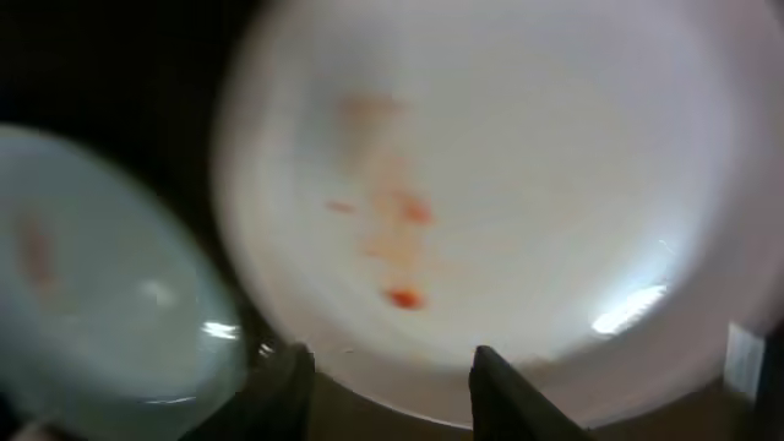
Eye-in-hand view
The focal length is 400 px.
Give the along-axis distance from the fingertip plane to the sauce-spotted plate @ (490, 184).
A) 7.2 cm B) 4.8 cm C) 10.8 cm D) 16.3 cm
A)
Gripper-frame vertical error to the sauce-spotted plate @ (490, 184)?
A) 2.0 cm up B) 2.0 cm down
A)
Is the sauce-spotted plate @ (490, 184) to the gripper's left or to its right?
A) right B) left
A)
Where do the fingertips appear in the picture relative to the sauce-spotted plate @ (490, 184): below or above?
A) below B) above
A)
